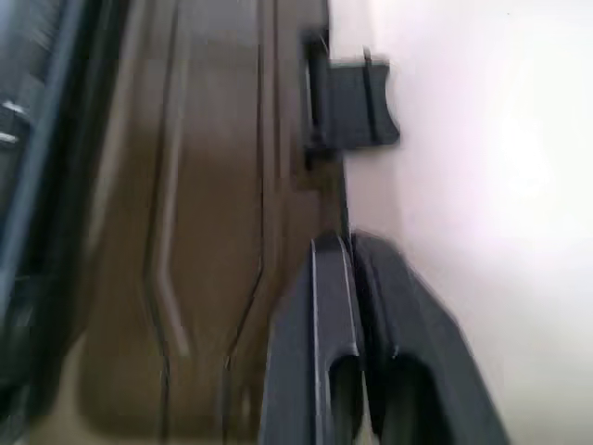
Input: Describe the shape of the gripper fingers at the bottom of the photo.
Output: The fingers are wedge-like, narrowing towards their tips, with openings cut into them.
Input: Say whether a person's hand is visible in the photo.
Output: No, no hand is visible.
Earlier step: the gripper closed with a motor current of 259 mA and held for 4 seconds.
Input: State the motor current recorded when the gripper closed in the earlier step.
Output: The recorded motor current was 259 mA.
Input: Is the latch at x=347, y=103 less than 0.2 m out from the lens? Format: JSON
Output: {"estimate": true}
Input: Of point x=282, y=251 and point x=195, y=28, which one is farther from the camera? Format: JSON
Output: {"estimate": "point x=195, y=28"}
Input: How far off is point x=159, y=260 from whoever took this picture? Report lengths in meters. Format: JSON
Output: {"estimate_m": 0.095}
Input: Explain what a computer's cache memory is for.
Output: Cache memory keeps frequently used data close to the processor so it can be accessed faster.
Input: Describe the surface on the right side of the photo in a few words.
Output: A plain, whitish surface.
